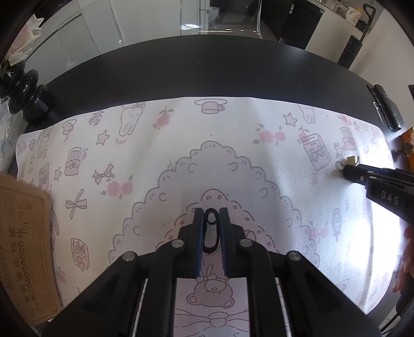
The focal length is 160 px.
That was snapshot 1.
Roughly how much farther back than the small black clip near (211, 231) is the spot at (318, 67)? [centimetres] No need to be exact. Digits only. 8
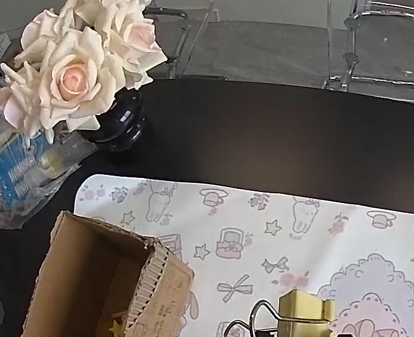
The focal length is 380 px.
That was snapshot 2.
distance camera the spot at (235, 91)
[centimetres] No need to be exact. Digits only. 54
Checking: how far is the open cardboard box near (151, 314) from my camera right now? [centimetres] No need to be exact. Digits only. 32
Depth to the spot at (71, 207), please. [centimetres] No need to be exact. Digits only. 51
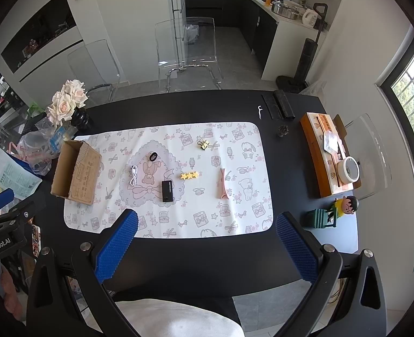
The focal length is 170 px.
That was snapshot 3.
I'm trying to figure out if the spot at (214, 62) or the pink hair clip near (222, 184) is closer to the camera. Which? pink hair clip near (222, 184)
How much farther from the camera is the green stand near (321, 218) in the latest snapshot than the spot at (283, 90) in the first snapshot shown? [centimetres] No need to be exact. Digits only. 28
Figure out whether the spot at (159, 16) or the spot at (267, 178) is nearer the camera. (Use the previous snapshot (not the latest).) spot at (267, 178)
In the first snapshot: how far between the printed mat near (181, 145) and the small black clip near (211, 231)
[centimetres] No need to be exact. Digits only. 8
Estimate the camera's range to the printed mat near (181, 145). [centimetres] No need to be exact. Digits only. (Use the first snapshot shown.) 15
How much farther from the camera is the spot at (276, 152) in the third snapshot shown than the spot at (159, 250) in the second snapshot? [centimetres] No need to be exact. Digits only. 26
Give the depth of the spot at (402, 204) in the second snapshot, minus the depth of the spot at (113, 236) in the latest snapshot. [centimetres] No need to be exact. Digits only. 33
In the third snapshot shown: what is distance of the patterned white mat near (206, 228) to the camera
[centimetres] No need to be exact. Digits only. 49
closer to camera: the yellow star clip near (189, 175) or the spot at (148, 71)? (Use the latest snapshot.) yellow star clip near (189, 175)
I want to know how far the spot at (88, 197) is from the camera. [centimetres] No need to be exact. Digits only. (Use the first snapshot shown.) 13
